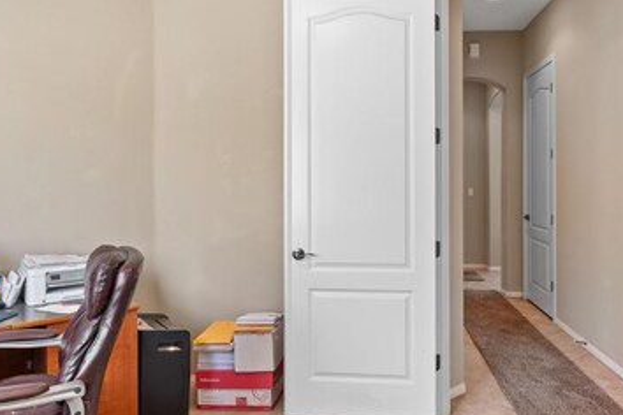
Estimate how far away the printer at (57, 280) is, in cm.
253.5
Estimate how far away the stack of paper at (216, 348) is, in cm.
291.6
